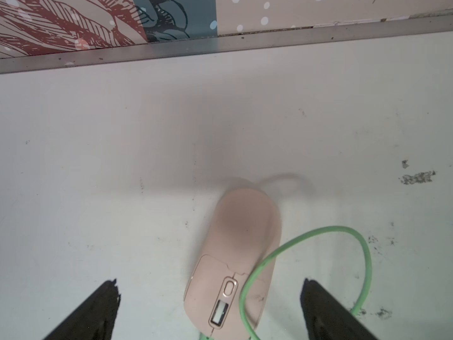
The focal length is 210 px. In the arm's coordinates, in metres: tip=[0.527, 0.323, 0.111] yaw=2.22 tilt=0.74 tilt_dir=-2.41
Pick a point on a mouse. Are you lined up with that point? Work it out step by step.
Mouse: at (225, 250)
Spot straight below the gripper: (218, 268)
Offset right in the picture ≈ 0.006 m
Offset up in the picture ≈ 0.012 m
Picture right, in the arm's axes = (cos(yaw), sin(yaw)) = (cos(2.22), sin(2.22)) = (-0.605, 0.797)
Picture up, in the arm's axes = (-sin(yaw), cos(yaw)) = (-0.797, -0.605)
Move = offset right × picture right + offset up × picture up = 0.006 × (-0.605, 0.797) + 0.012 × (-0.797, -0.605) = (-0.013, -0.002) m
Goal = tip + move = (0.527, 0.323) + (-0.013, -0.002) = (0.514, 0.321) m
Distance to move = √((-0.013)² + (-0.002)²) = 0.013 m
Lined up (within 0.02 m)? 0.013 < 0.02, so yes
